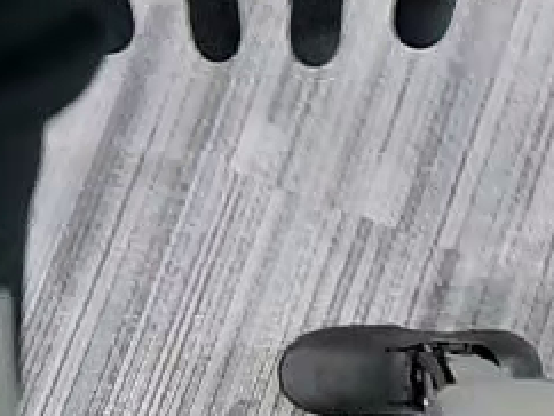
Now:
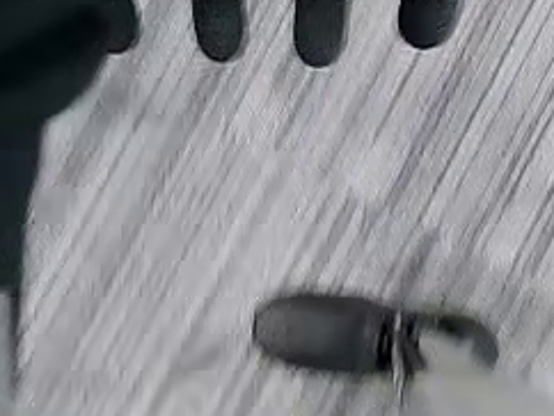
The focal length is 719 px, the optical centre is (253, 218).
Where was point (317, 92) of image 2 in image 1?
[316, 114]
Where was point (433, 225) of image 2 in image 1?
[452, 242]
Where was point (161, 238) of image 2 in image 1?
[172, 293]
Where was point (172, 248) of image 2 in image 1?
[185, 301]
